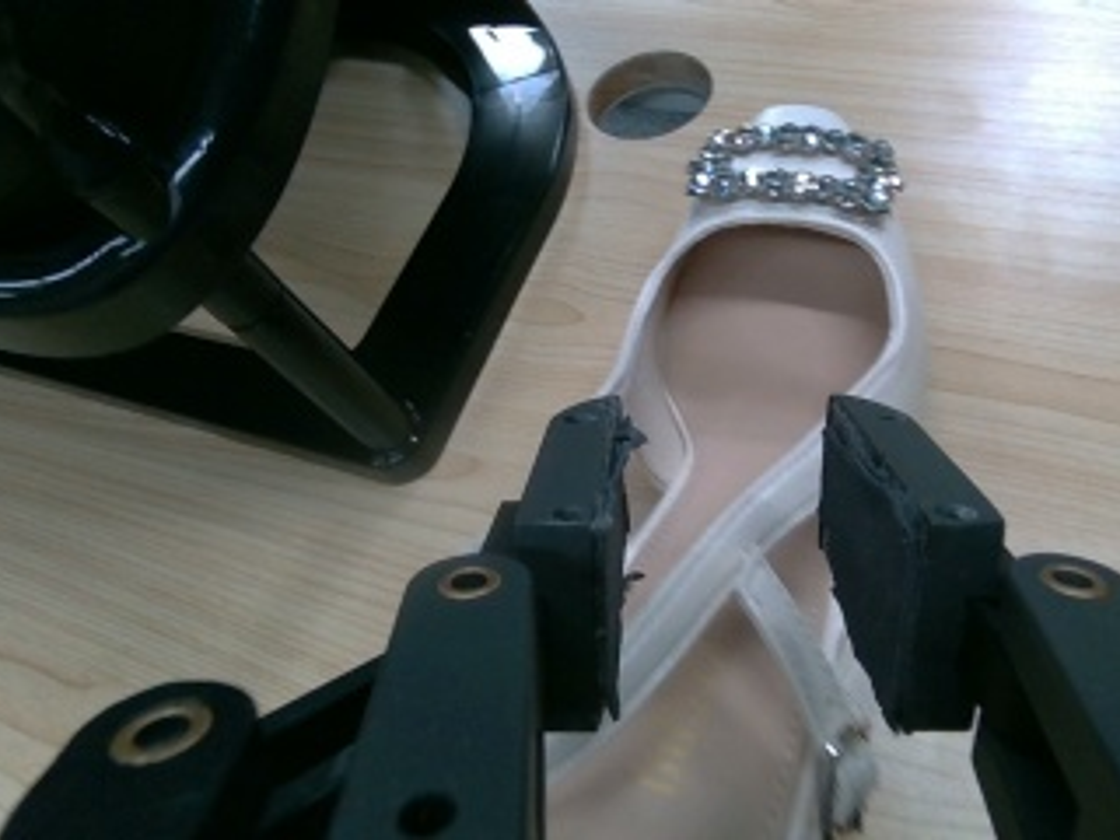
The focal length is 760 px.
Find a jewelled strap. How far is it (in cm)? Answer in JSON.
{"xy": [859, 194], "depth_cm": 19.2}
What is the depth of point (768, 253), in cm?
20.4
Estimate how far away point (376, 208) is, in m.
0.29
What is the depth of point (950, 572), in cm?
7.5
